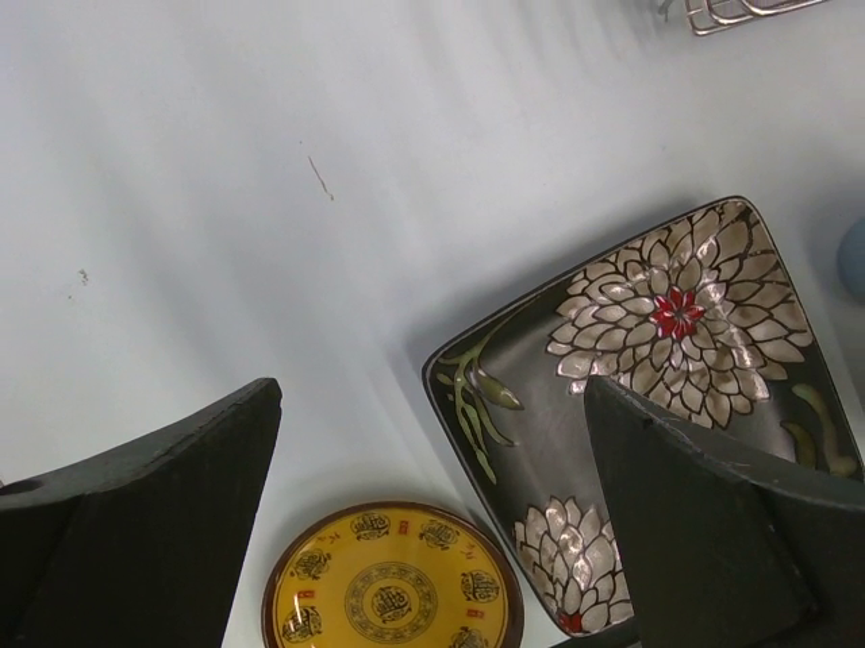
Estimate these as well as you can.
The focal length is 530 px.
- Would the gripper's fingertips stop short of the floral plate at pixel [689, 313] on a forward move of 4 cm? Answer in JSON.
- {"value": true}
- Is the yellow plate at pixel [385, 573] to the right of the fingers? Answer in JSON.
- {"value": false}
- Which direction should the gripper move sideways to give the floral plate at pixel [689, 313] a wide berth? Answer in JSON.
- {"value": "left"}
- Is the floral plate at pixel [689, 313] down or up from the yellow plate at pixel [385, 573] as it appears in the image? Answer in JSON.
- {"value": "up"}
